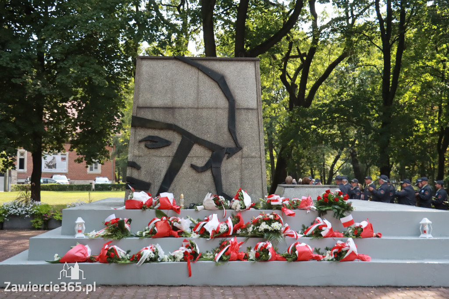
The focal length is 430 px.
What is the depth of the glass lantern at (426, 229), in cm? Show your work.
Endpoints: (426, 217), (426, 238)
Real size ≈ 36.1 cm
Size in pixels = 238 - 217 = 21 px
Distance = focal length × real size / size in pixels = 430 × 36.1 / 21 = 739.2 cm
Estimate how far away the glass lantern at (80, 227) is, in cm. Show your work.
Endpoints: (79, 216), (80, 237)
Real size ≈ 34.7 cm
Size in pixels = √((80 - 79)² + (237 - 216)²) = 21 px
Distance = focal length × real size / size in pixels = 430 × 34.7 / 21 = 710.5 cm
